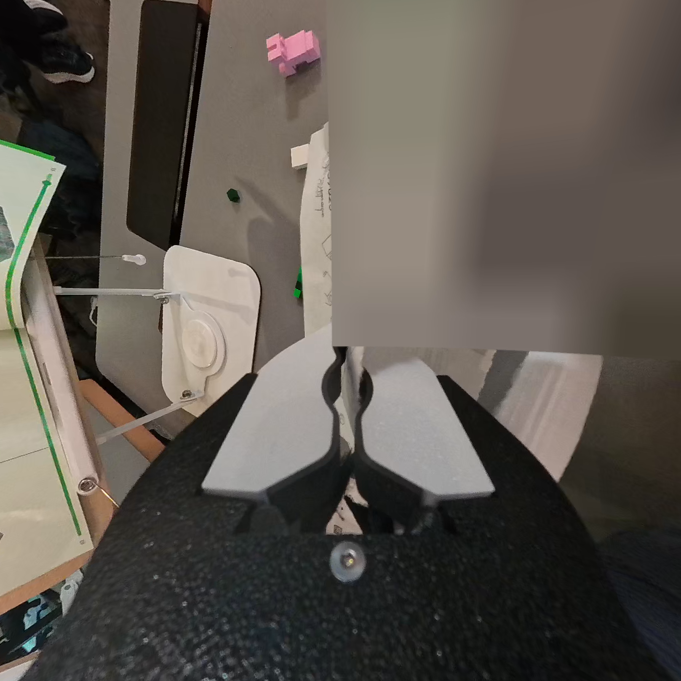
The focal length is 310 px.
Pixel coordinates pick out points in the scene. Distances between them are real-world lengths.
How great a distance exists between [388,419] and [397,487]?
0.058 ft

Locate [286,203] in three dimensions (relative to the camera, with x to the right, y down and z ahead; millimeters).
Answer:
(-54, -137, 313)

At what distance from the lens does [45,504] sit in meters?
0.242

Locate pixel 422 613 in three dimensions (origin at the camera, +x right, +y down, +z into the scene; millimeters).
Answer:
(12, 39, 43)

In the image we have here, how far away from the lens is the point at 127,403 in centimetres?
56.7

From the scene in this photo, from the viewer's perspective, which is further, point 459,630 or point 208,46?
point 208,46

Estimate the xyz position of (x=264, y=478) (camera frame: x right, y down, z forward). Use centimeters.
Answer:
(-1.6, 3.0, 6.5)

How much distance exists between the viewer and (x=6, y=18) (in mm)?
1326

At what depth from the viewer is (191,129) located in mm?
362

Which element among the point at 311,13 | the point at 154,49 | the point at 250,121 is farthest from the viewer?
the point at 154,49

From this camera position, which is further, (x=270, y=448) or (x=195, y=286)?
(x=195, y=286)

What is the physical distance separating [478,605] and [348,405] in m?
0.078

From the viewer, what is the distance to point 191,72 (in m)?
0.342

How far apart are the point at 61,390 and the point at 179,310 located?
0.182 meters

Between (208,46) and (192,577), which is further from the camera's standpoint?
(208,46)

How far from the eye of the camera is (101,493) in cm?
27.0

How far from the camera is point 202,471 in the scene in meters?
0.067

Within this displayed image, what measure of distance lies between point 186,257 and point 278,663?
0.424 meters

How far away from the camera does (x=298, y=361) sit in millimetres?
101

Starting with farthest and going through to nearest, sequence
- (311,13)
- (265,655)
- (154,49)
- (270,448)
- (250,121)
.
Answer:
(154,49), (250,121), (311,13), (270,448), (265,655)

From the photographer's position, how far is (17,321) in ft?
0.695

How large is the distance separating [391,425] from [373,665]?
45mm

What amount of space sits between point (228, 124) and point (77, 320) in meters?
2.177
